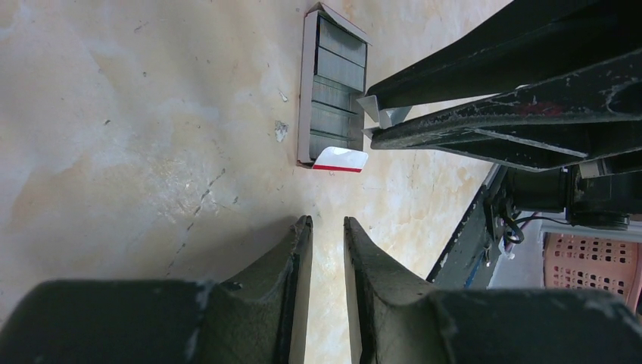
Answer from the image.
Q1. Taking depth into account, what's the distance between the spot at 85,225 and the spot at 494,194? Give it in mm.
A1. 403 mm

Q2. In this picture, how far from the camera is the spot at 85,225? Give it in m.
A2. 0.088 m

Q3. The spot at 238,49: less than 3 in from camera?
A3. no

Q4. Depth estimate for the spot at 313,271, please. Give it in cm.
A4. 16.0 cm

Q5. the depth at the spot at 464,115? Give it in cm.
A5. 10.7 cm

